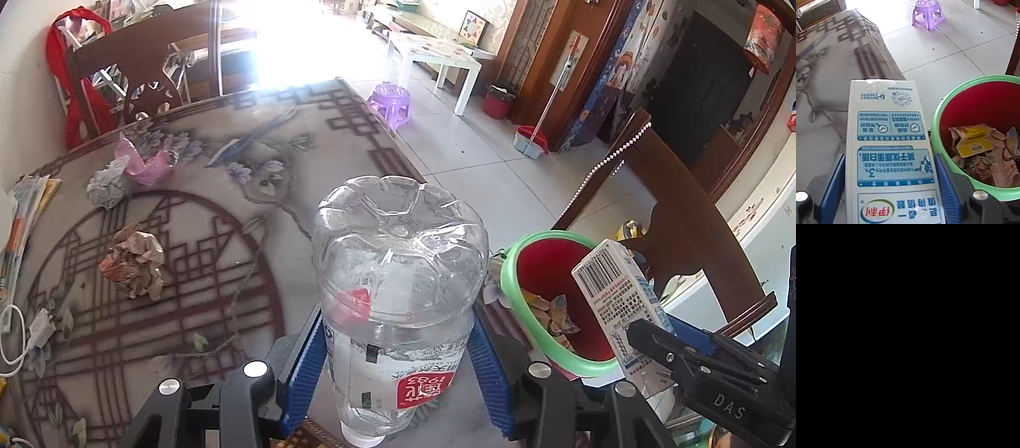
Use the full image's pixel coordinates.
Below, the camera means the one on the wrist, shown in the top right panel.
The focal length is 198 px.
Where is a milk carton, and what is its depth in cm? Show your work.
Location: (890, 154)
Edge pixels: (845, 161), (933, 157)
Span in the image = sqrt((933 - 845)**2 + (161 - 157)**2) = 88 px
Physical span ~ 5.2 cm
Distance = focal length * physical span / span in the image = 198 * 5.2 / 88 = 11.7 cm
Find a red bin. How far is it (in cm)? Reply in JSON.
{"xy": [998, 102], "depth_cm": 38.8}
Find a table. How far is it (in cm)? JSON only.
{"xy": [815, 86], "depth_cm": 43.4}
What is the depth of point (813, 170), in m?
0.31
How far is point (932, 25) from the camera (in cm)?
168.3
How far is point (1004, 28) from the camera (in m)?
1.52
